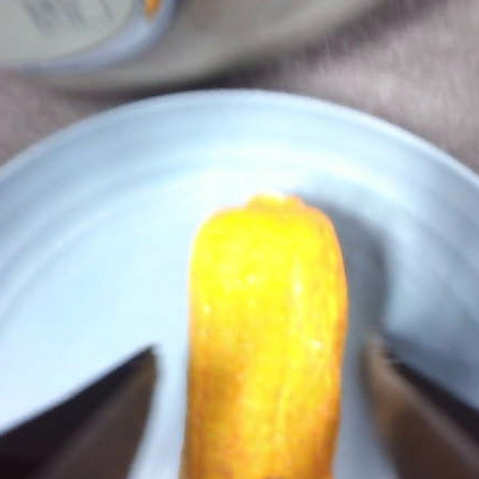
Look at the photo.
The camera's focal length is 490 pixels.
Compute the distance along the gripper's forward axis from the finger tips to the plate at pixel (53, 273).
2.9 cm
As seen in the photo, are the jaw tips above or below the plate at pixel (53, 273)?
Below
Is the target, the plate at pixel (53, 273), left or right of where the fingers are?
Left
